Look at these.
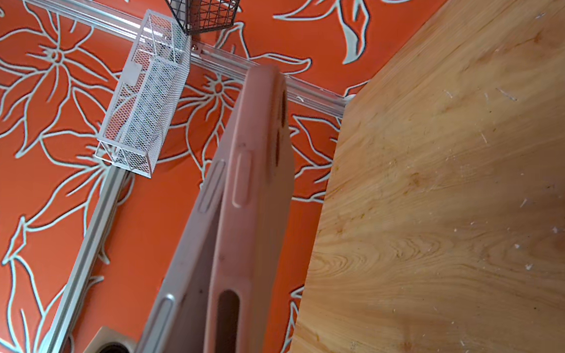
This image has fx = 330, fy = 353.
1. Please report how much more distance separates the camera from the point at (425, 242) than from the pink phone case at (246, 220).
~29.0 centimetres
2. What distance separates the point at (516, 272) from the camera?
~26.6 centimetres
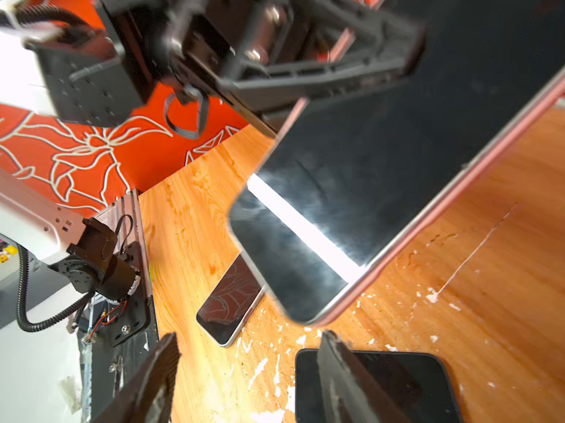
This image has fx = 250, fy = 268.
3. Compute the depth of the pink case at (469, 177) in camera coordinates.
~9.0 centimetres
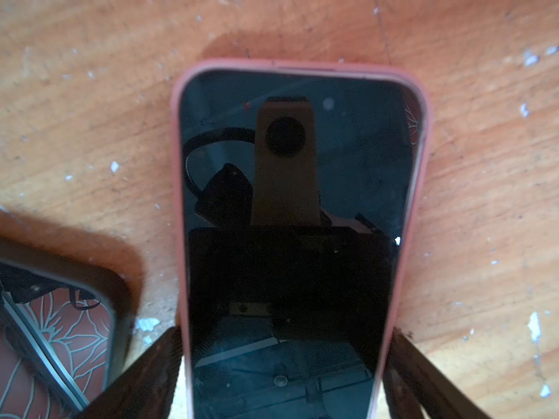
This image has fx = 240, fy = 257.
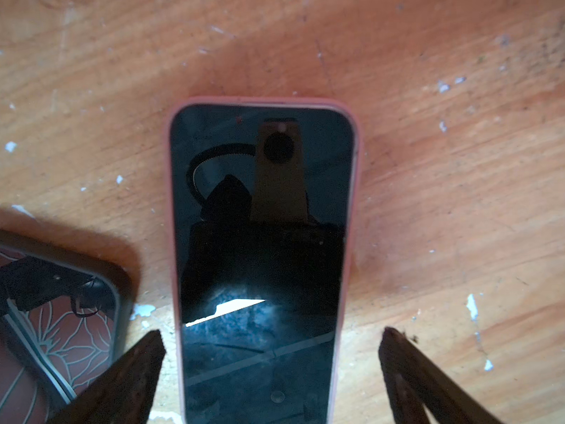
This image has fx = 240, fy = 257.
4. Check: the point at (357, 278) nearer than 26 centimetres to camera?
yes
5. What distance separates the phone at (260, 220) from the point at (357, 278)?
~5.5 centimetres
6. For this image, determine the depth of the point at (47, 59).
~9.0 centimetres
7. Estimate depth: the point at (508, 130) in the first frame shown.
~32.2 centimetres
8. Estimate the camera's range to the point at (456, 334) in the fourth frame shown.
~12.3 centimetres
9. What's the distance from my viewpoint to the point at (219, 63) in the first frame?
~76.1 centimetres
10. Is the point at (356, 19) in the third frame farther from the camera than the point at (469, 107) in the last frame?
no
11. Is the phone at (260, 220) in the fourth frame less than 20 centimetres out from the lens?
yes
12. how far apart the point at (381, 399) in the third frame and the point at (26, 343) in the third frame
~14.4 centimetres
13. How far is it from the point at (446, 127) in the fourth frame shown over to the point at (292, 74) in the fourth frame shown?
~6.7 centimetres
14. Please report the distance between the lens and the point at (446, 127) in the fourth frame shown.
~10.1 centimetres
